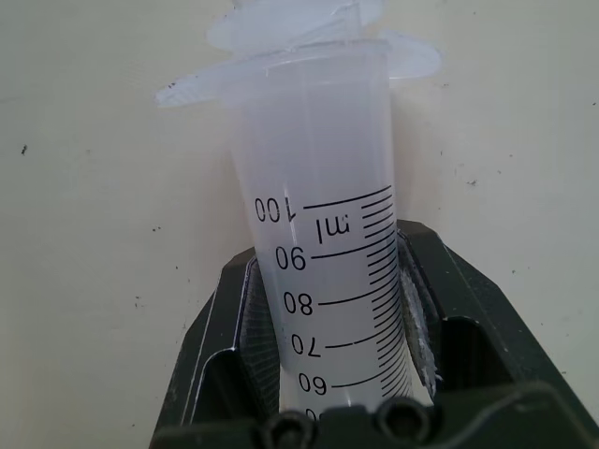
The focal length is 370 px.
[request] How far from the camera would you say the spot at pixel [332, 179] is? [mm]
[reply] 72 millimeters
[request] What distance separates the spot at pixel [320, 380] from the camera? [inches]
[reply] 3.3 inches
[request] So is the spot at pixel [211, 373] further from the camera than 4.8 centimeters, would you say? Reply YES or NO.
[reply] YES
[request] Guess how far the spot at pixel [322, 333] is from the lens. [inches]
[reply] 3.1 inches
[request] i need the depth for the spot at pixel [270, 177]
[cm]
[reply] 7.4 centimeters
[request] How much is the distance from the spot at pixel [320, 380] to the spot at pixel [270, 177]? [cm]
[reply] 4.6 centimeters
